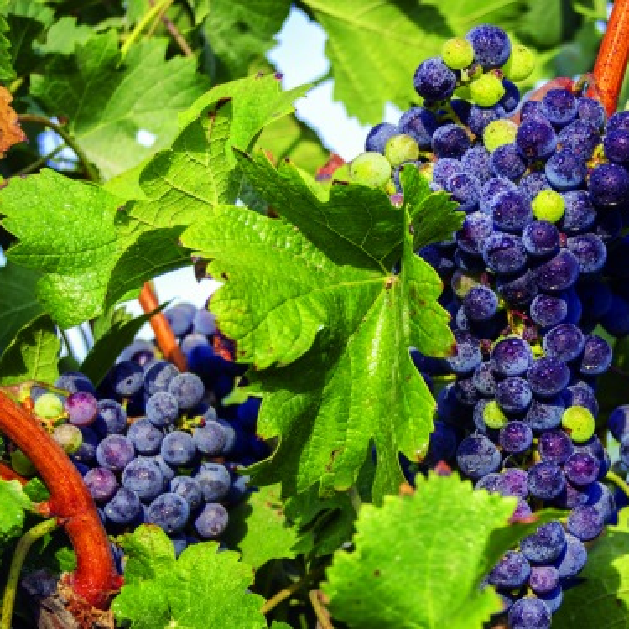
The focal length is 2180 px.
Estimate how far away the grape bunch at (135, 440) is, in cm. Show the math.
Endpoints: (121, 353), (224, 537)
Physical span ≈ 7.6 cm
Span in the image = √((224 - 121)² + (537 - 353)²) = 211 px
Depth = focal length × physical span / span in the image = 2180 × 7.6 / 211 = 78.5 cm
